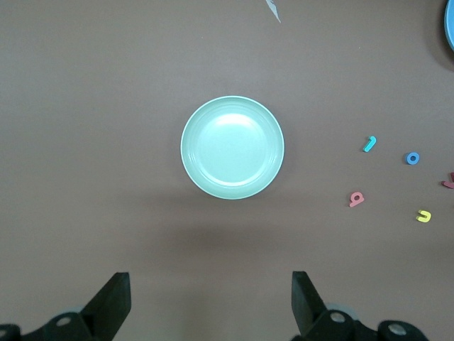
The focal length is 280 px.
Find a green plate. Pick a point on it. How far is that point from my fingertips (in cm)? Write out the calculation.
Where the fingertips would meet: pixel (211, 277), depth ≈ 16.4 cm
Green plate: pixel (232, 138), depth ≈ 54.2 cm
Ahead = object depth − fingertip depth = 54.2 − 16.4 = 37.8 cm
Right of the fingertips ≈ 1.6 cm
Down from the fingertips ≈ -13.0 cm
Straight-line distance = √(ahead² + right² + down²) = √(37.8² + 1.6² + (-13.0)²) = 40.0 cm
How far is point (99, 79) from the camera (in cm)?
52.7
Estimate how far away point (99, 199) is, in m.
0.563
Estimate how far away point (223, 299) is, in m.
0.600
